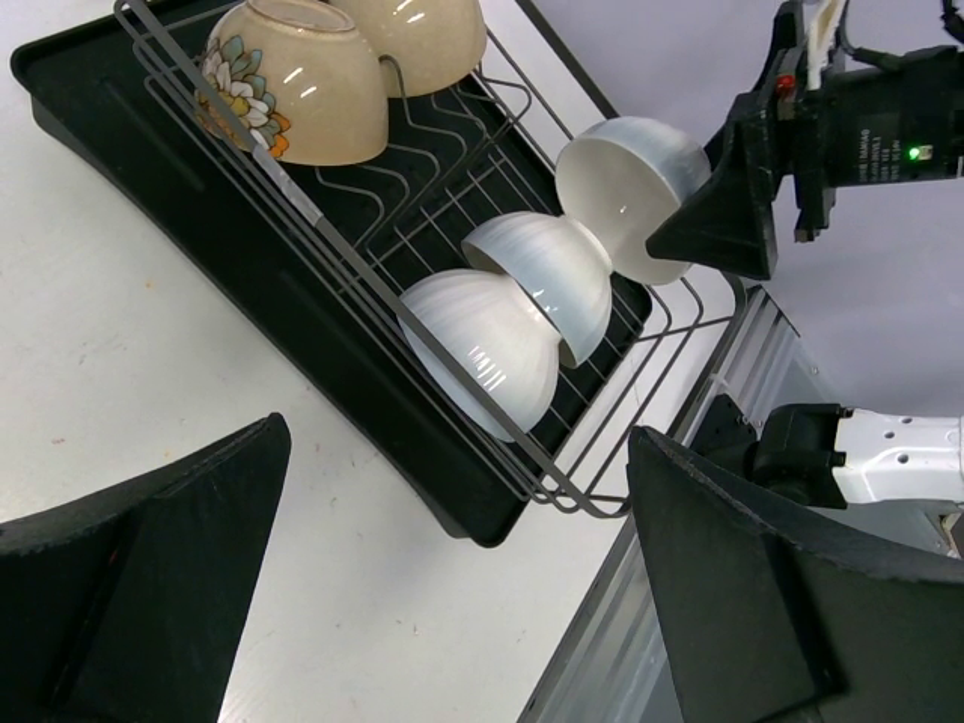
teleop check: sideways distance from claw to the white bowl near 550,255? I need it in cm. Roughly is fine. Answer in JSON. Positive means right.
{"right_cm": 5}
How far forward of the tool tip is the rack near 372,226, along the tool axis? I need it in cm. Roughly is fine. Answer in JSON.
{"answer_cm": 20}
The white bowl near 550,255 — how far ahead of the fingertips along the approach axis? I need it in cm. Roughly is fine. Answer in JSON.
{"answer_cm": 20}
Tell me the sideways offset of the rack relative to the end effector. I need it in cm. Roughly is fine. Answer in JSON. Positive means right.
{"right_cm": -6}
